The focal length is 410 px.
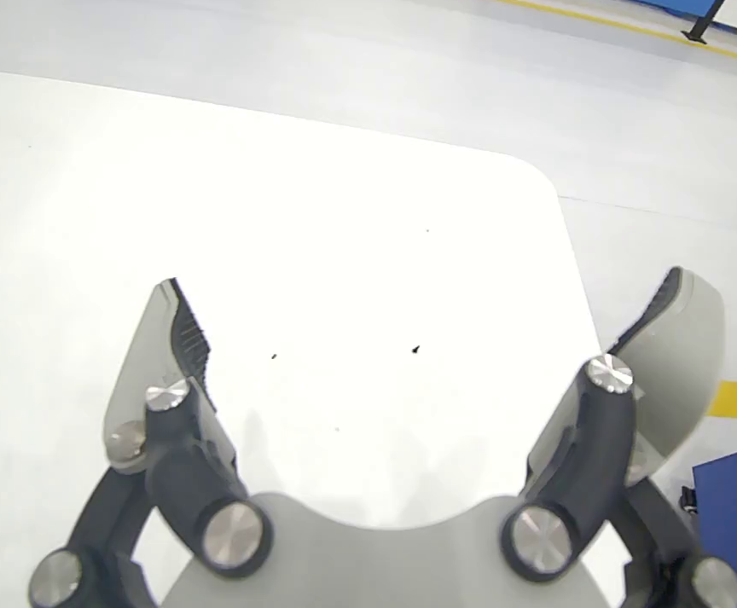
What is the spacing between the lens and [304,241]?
0.32m

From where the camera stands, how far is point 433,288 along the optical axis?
0.31m

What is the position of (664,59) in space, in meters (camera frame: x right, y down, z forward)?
(1.671, -1.379, 2.007)

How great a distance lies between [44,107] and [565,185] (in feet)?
4.50

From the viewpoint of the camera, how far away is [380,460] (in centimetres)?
24.3

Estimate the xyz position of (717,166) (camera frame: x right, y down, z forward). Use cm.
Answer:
(145.7, -56.4, 151.7)

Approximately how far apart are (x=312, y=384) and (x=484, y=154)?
0.973 feet

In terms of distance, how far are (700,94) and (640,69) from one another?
35.0cm

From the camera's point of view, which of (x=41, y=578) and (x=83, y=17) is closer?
(x=41, y=578)

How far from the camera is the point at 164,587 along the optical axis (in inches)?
7.73

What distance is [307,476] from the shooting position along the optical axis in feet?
0.77

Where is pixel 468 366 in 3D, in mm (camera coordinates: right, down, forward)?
(64, 42, 281)

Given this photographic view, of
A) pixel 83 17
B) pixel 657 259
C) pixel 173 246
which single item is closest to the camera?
pixel 173 246

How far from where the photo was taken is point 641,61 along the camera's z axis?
1.94m

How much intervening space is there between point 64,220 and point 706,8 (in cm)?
344.4

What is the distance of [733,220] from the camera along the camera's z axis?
53.01 inches

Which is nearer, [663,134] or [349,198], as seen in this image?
[349,198]

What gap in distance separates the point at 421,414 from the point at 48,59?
1832mm

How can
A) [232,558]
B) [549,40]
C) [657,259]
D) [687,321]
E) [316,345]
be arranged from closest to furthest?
[232,558] < [687,321] < [316,345] < [657,259] < [549,40]

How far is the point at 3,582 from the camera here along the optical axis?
196mm

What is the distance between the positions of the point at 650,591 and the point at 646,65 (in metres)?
2.69

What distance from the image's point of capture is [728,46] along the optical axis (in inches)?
90.08

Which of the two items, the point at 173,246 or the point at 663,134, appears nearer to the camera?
the point at 173,246
